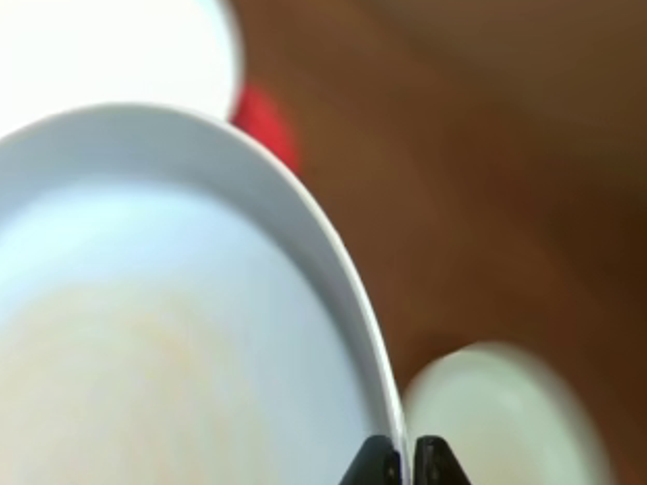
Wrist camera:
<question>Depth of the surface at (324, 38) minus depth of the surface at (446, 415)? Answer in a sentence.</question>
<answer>The depth of the surface at (324, 38) minus the depth of the surface at (446, 415) comes out to 3.8 in.</answer>
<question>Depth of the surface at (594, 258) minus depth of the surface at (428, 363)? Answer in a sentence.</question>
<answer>The depth of the surface at (594, 258) minus the depth of the surface at (428, 363) comes out to 7.3 in.</answer>
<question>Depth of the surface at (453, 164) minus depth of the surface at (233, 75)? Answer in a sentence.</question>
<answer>The depth of the surface at (453, 164) minus the depth of the surface at (233, 75) comes out to 5.7 in.</answer>
